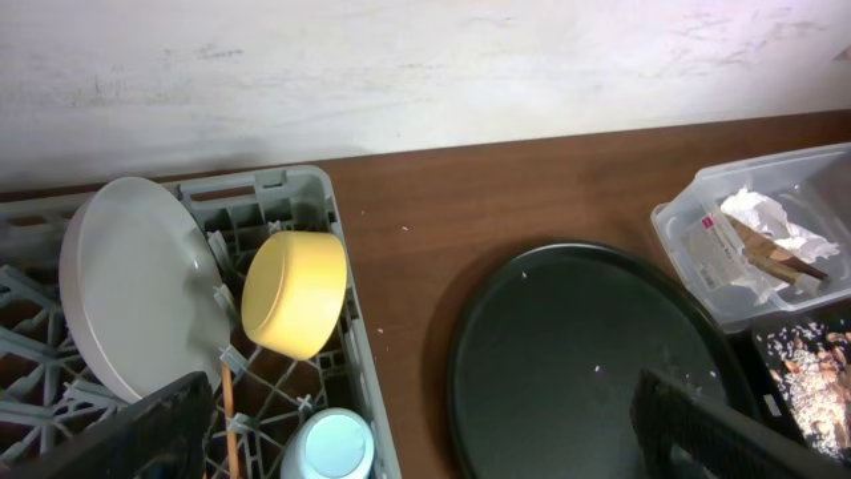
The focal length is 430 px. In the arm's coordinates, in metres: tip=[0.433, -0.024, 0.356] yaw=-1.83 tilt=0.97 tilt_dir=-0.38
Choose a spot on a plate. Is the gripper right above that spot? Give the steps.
Plate: pixel (149, 326)
Where the gripper would land: (365, 451)
Gap right in the picture ≈ -0.174 m
Gap up in the picture ≈ 0.085 m
Picture right, in the arm's axes = (cos(yaw), sin(yaw)) = (cos(-1.83), sin(-1.83)) = (-0.256, -0.967)
Picture up, in the arm's axes = (-sin(yaw), cos(yaw)) = (0.967, -0.256)
Move = gap right · picture right + gap up · picture up = -0.174 · (-0.256, -0.967) + 0.085 · (0.967, -0.256) = (0.127, 0.146) m
Goal = tip + move = (0.433, -0.024) + (0.127, 0.146) = (0.560, 0.122) m
Distance to move = √(0.127² + 0.146²) = 0.194 m
Lined up (within 0.02 m)? 0.194 ≥ 0.02, so no
